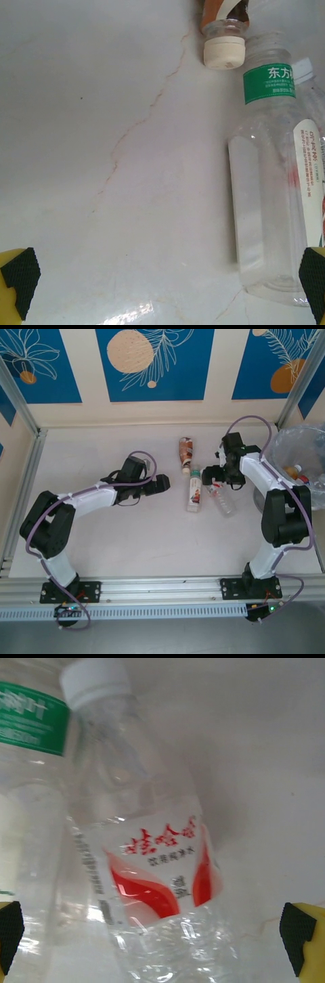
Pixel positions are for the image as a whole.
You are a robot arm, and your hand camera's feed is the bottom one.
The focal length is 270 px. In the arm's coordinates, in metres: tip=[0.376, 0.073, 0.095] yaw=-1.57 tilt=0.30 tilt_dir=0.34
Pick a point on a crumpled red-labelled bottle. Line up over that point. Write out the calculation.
Crumpled red-labelled bottle: at (157, 861)
Going straight down, the gripper lands at: (156, 894)
Offset right in the image: about 0.001 m
Offset up in the image: about 0.014 m
Image right, in the arm's axes = (cos(yaw), sin(yaw)) = (cos(-1.57), sin(-1.57)) = (0.001, -1.000)
Image up, in the arm's axes = (-sin(yaw), cos(yaw)) = (1.000, 0.001)
Move = offset right * image right + offset up * image up = 0.001 * (0.001, -1.000) + 0.014 * (1.000, 0.001) = (0.014, -0.001) m
Goal = tip + move = (0.376, 0.073) + (0.014, -0.001) = (0.390, 0.072) m
Distance to move = sqrt(0.014^2 + (-0.001)^2) = 0.014 m
Already lined up (within 0.02 m)? 0.014 < 0.02, so yes
